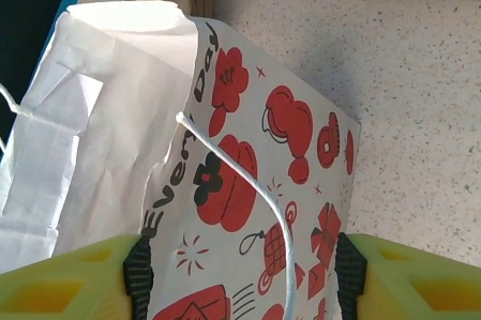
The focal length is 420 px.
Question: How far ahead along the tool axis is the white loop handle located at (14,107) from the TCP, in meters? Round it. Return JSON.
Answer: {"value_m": 0.17}

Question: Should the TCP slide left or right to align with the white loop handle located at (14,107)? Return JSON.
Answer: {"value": "left"}

